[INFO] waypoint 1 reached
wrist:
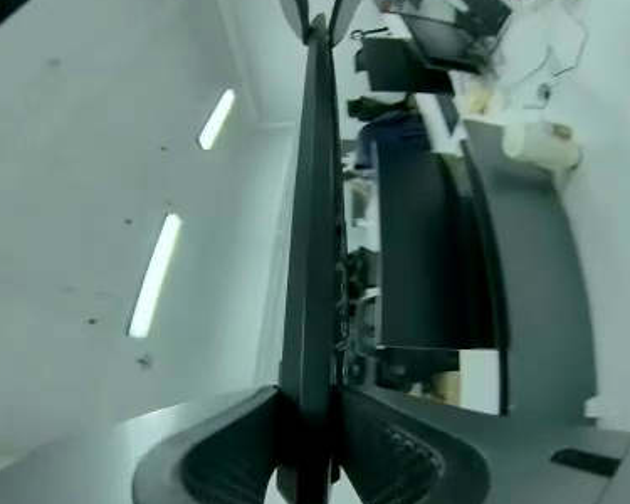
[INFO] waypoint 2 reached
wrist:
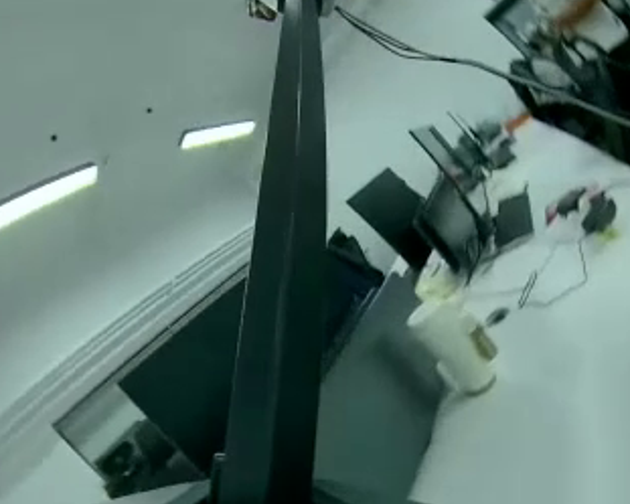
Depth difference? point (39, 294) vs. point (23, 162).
0.45 metres.

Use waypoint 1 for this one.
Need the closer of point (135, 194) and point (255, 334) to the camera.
Point (135, 194).

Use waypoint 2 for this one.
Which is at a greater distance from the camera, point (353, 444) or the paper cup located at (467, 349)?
The paper cup located at (467, 349).

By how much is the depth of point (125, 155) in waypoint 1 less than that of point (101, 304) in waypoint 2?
0.48 metres.

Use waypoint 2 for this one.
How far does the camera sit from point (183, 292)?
3.33 metres.

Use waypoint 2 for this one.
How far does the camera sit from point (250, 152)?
4.77 metres.

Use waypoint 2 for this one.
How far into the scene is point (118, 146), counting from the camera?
2.81 metres.

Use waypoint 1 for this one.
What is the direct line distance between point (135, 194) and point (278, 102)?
2.87 metres.

